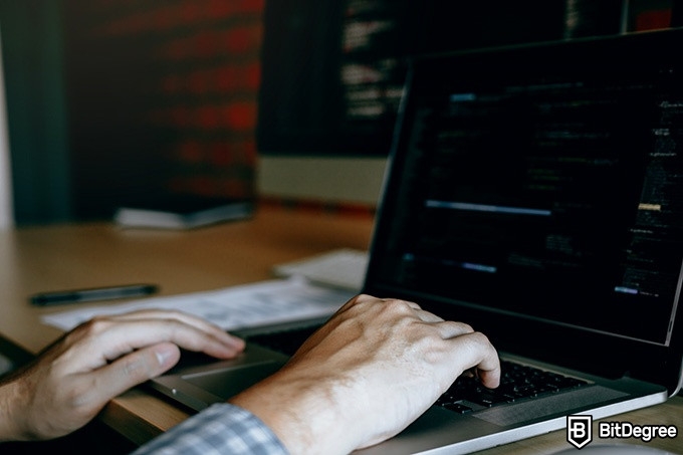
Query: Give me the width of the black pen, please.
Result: roughly 13 mm
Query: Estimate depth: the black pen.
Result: Roughly 1070 mm from the viewpoint.
